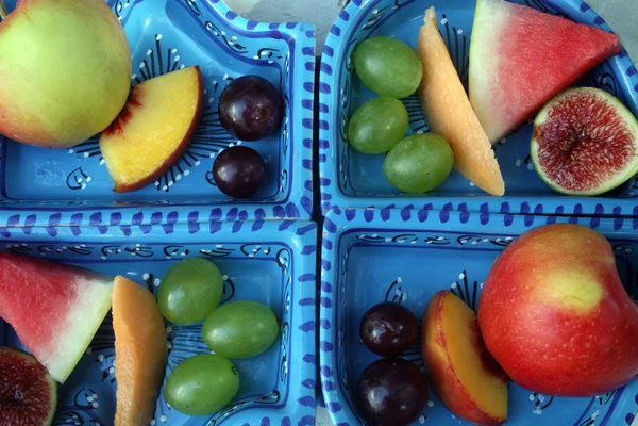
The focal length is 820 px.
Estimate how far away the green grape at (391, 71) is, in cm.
36.0
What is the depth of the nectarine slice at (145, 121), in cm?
36.9
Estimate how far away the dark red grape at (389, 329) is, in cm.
33.9
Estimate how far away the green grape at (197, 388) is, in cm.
33.6
